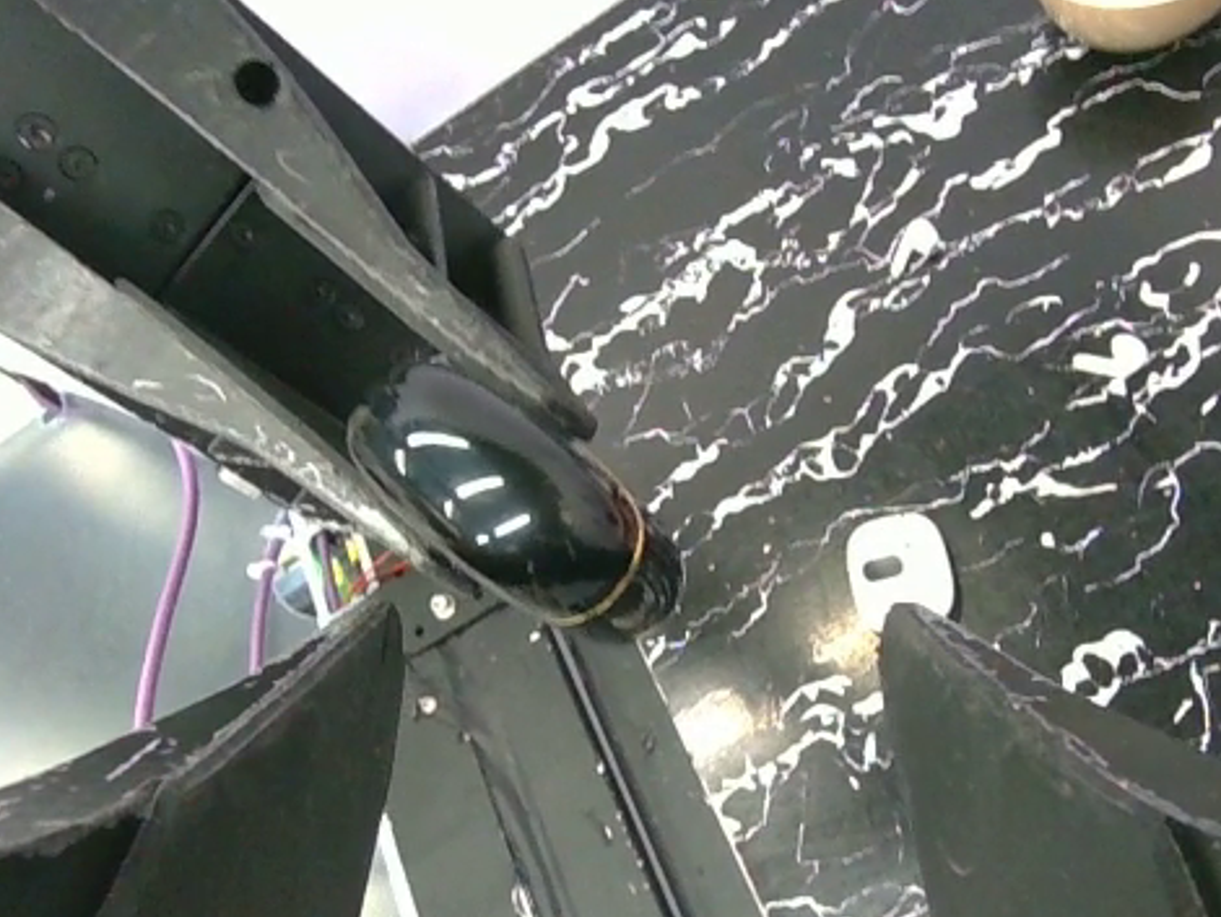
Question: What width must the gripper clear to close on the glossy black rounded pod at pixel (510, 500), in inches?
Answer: I'd estimate 0.9 in.

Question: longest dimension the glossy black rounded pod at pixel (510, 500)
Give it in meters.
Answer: It comes to about 0.054 m.

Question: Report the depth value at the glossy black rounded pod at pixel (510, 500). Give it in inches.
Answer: Somewhere near 5.1 in.

